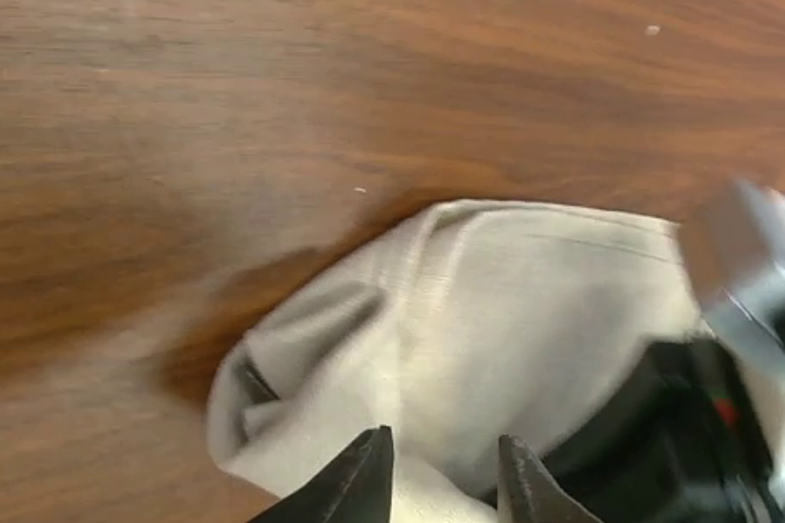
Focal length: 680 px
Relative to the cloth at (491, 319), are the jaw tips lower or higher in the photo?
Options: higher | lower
lower
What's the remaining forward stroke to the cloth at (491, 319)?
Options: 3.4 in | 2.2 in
3.4 in
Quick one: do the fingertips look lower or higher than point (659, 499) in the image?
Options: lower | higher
higher
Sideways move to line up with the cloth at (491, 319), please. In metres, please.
0.012 m to the right
